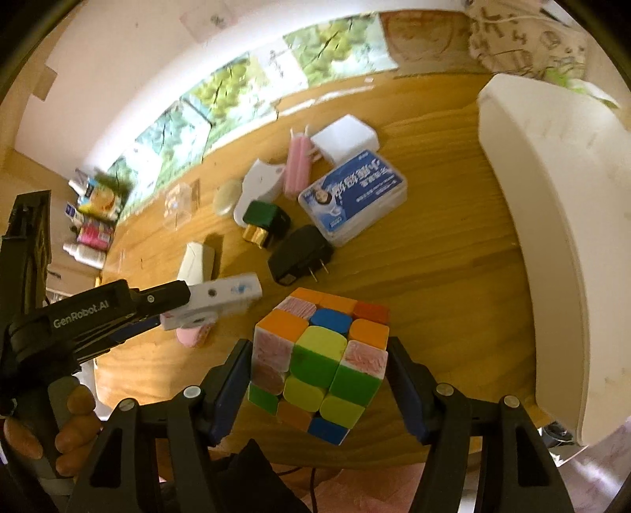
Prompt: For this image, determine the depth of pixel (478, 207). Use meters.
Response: 0.189

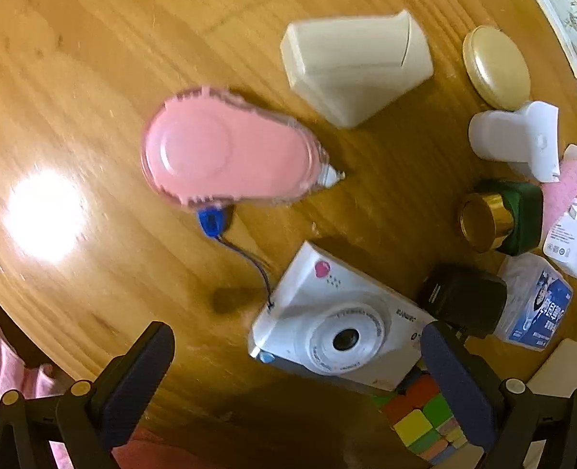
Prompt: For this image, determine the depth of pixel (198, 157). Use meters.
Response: 0.102

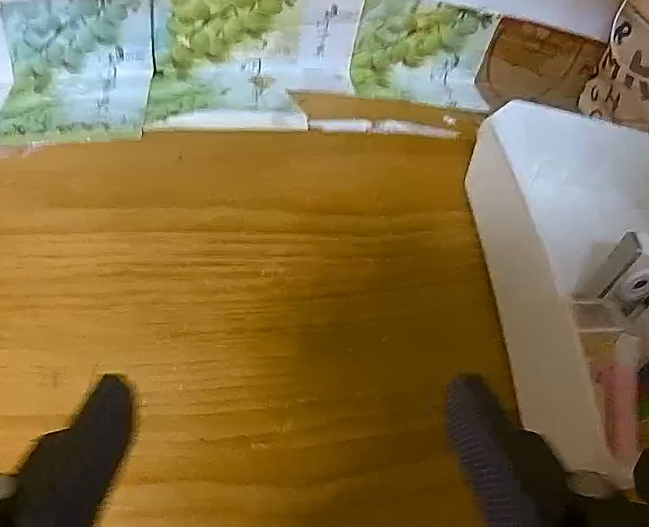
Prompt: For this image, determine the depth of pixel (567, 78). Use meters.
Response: 0.579

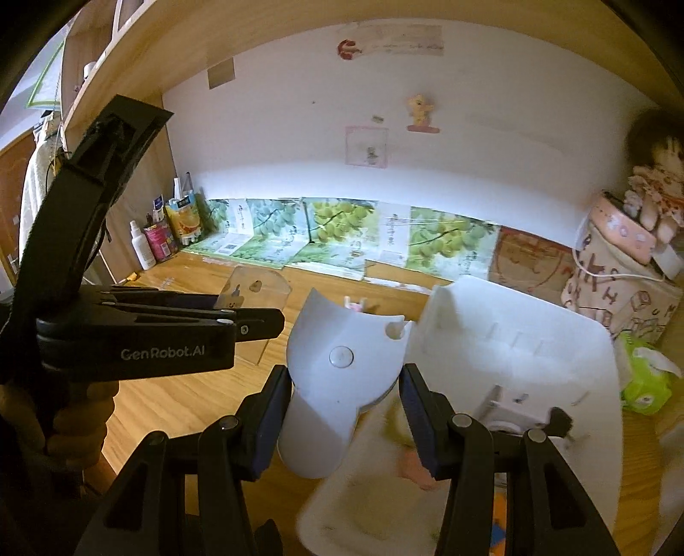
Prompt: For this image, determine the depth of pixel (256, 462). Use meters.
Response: 0.063

